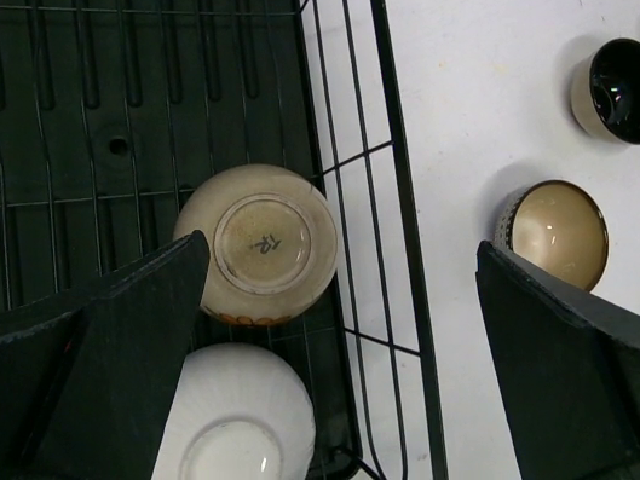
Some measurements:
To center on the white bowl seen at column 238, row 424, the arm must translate left.
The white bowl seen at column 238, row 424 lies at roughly 10 inches from the camera.
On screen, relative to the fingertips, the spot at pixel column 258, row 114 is higher.
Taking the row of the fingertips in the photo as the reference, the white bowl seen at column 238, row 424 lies below it.
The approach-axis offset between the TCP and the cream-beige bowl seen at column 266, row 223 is 3 inches.
